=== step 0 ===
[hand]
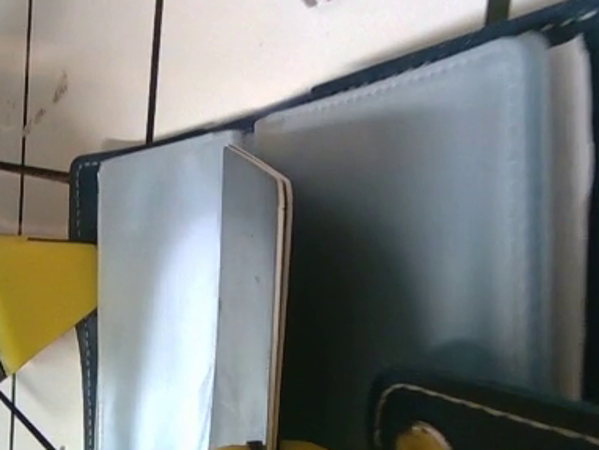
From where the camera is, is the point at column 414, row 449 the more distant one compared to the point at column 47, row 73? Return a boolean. false
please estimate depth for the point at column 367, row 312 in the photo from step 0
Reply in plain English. Looking through the camera, the point at column 367, row 312 in the photo from step 0 is about 0.099 metres away.
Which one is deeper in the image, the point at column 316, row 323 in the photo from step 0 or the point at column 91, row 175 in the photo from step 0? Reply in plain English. Looking at the point at column 91, row 175 in the photo from step 0 and the point at column 316, row 323 in the photo from step 0, the one further back is the point at column 91, row 175 in the photo from step 0.
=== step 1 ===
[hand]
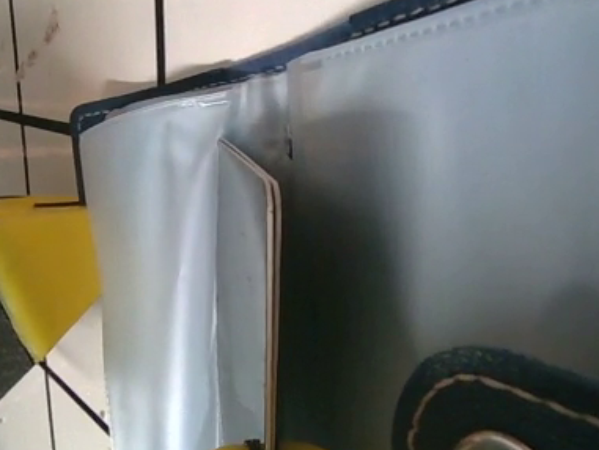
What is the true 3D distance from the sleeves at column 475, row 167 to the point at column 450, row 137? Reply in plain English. The distance from the sleeves at column 475, row 167 to the point at column 450, row 137 is 0.005 metres.
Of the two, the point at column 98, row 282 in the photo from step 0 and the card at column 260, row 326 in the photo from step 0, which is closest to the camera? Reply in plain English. Of the point at column 98, row 282 in the photo from step 0 and the card at column 260, row 326 in the photo from step 0, nearest the camera position is the card at column 260, row 326 in the photo from step 0.
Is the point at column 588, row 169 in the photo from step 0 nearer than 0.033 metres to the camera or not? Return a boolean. false
